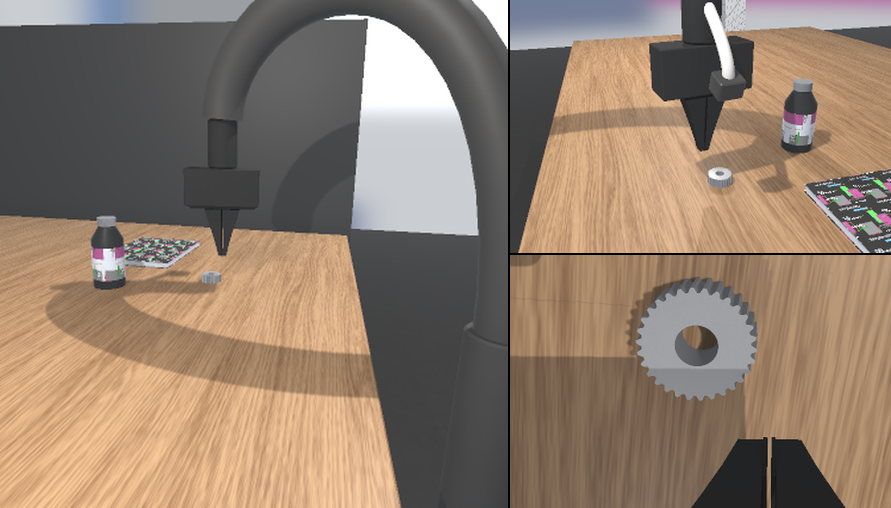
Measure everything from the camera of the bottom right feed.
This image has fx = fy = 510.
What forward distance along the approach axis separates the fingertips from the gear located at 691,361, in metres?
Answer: 0.041 m
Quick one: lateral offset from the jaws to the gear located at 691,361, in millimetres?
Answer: left 23 mm
